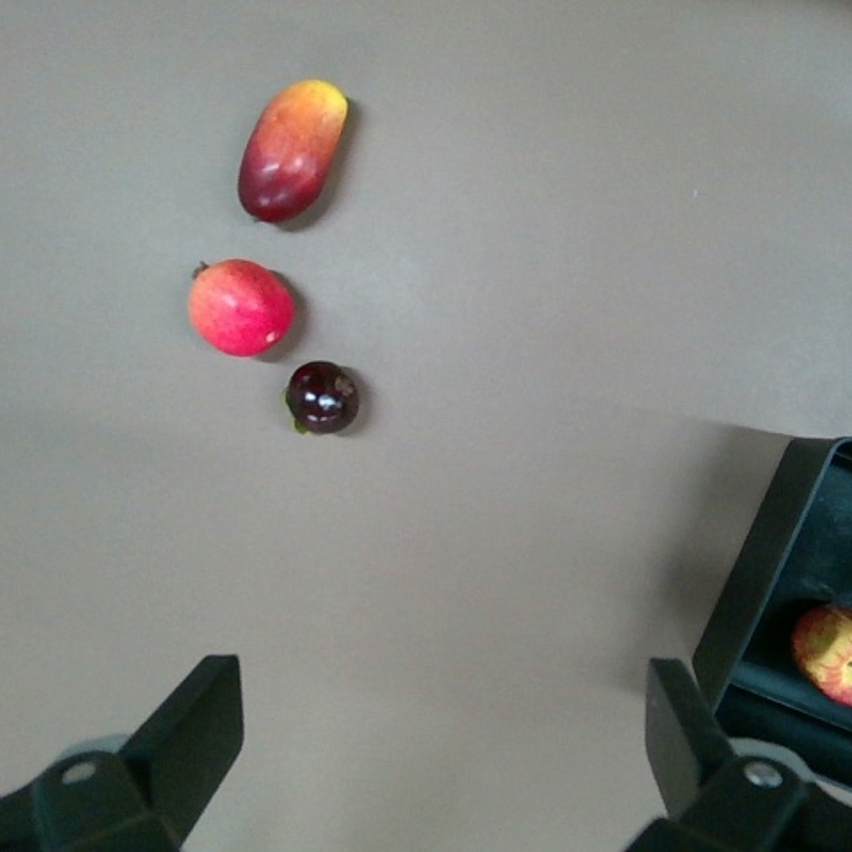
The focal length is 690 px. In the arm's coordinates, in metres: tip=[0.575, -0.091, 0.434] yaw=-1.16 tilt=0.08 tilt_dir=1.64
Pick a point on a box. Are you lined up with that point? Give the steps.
Box: at (783, 549)
Going straight down, the gripper lands at: (512, 473)
Offset right in the image ≈ 0.199 m
Offset up in the image ≈ -0.045 m
Image right, in the arm's axes = (cos(yaw), sin(yaw)) = (cos(-1.16), sin(-1.16)) = (0.399, -0.917)
Image up, in the arm's axes = (-sin(yaw), cos(yaw)) = (0.917, 0.399)
Move = offset right × image right + offset up × image up = 0.199 × (0.399, -0.917) + (-0.045) × (0.917, 0.399) = (0.038, -0.200) m
New position = tip + move = (0.575, -0.091) + (0.038, -0.200) = (0.613, -0.291) m
Distance to move = √(0.038² + (-0.200)²) = 0.204 m
Lined up (within 0.02 m)? 0.204 ≥ 0.02, so no
